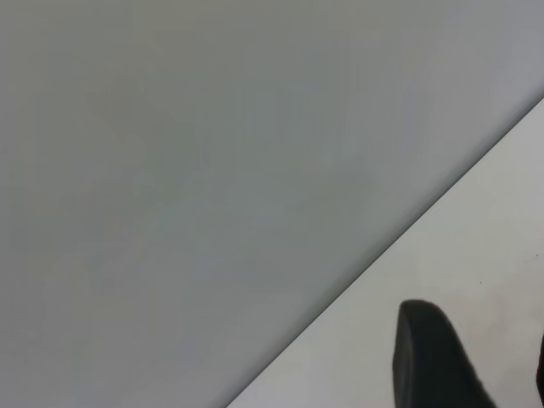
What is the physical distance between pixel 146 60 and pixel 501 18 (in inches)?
13.78

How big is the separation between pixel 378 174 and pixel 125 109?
27.3 centimetres

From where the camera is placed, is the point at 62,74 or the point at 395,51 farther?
the point at 395,51

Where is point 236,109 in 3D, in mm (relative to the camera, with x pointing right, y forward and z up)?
(-23, 388, 62)

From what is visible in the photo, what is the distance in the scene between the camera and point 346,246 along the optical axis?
1.865ft

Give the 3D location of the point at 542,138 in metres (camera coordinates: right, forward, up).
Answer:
(0.296, 0.661, 0.072)

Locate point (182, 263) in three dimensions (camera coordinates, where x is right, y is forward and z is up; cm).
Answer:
(-6.5, 43.3, -4.3)

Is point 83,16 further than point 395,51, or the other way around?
point 395,51

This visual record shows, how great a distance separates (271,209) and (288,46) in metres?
0.13

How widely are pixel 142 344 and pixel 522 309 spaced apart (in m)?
0.33

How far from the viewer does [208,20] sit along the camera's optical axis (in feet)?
1.12

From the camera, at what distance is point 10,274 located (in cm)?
34.7

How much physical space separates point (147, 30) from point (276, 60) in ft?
0.32

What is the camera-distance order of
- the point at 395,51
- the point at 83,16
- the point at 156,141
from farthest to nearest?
the point at 395,51 > the point at 156,141 > the point at 83,16

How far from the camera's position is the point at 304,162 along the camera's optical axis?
46.2 centimetres

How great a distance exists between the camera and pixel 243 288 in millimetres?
497

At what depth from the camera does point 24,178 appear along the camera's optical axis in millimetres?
321

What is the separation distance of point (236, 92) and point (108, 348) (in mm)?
206

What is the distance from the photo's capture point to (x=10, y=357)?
37.8 cm

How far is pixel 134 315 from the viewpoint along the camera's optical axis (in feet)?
1.41

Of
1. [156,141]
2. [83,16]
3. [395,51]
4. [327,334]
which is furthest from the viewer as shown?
[327,334]

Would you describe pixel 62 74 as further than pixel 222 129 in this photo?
No

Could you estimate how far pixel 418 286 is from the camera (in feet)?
1.87
